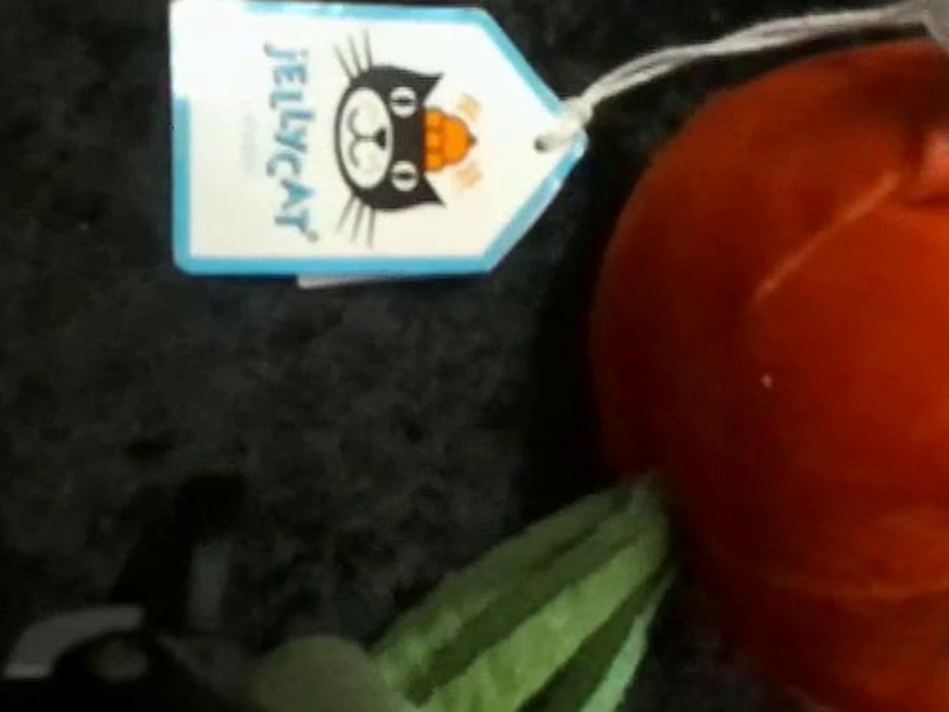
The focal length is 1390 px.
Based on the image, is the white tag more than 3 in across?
No
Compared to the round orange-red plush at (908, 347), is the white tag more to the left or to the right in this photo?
Left
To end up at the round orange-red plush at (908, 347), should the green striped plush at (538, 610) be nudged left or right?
Right
